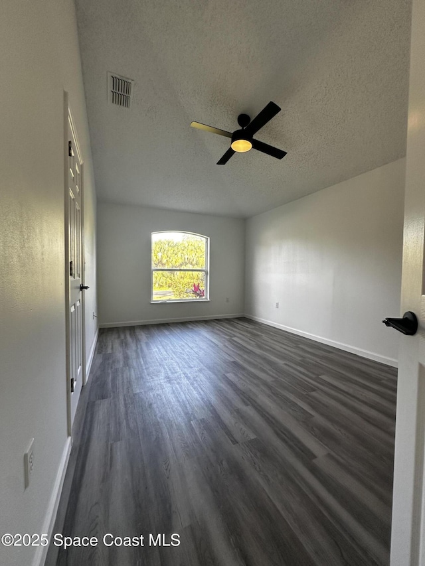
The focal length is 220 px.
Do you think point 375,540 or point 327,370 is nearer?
point 375,540

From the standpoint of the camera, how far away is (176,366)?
2.75 metres

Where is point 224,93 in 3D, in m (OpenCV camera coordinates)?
(0.12, -1.95, 2.25)

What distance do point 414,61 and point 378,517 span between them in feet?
5.92

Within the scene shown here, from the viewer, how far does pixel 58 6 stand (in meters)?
1.13

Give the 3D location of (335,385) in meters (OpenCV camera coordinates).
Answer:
(1.29, 1.08, 2.30)

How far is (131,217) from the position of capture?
4.93 meters

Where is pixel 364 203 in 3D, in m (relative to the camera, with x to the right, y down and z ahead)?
(2.19, -1.15, 3.14)

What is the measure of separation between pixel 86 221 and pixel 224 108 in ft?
6.64

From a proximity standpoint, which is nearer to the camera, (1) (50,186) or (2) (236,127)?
(1) (50,186)

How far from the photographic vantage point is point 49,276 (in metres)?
1.03

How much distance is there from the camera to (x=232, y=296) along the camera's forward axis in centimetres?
591

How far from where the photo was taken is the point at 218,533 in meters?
0.96

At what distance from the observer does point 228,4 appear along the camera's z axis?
5.13 feet

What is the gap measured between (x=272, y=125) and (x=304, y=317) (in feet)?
10.2

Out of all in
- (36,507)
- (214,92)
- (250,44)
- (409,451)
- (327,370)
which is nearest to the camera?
(409,451)

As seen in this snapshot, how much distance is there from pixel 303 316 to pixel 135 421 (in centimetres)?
338

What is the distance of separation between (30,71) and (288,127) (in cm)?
265

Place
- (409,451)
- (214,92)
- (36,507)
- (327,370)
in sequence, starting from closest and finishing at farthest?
(409,451) → (36,507) → (214,92) → (327,370)

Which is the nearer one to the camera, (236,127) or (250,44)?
(250,44)

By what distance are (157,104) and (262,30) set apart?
1.21 m

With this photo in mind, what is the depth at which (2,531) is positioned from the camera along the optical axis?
0.56m

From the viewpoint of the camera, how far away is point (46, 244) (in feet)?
3.15
